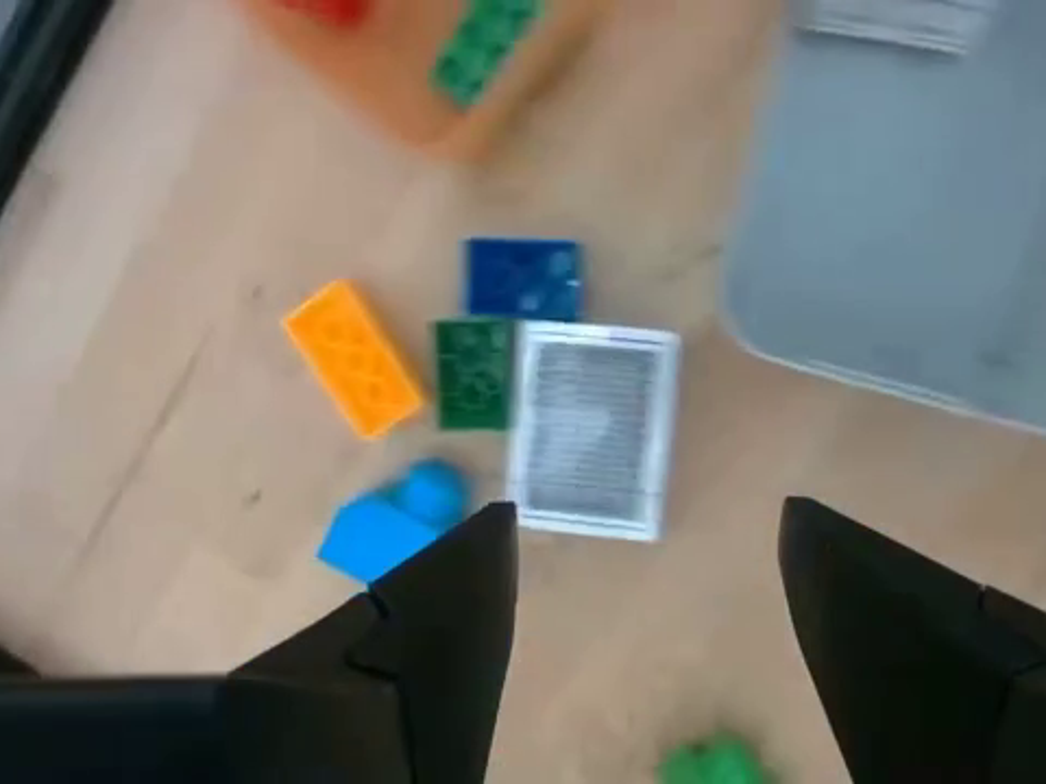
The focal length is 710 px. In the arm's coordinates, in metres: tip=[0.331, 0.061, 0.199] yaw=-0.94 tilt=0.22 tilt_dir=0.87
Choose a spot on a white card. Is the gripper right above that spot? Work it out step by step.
White card: pixel (591, 423)
Where the gripper would land: (630, 382)
Error right in the picture ~ -0.017 m
Error up in the picture ~ -0.018 m
Picture right, in the arm's axes = (cos(yaw), sin(yaw)) = (cos(-0.94), sin(-0.94)) = (0.590, -0.808)
Picture up, in the arm's axes = (-sin(yaw), cos(yaw)) = (0.808, 0.590)
Move = error right * picture right + error up * picture up = -0.017 * (0.590, -0.808) + (-0.018) * (0.808, 0.590) = (-0.025, 0.003) m
New position = tip + move = (0.331, 0.061) + (-0.025, 0.003) = (0.306, 0.064) m
Distance to move = sqrt((-0.025)**2 + 0.003**2) = 0.025 m
Lined up (within 0.02 m)? 0.025 >= 0.02, so no
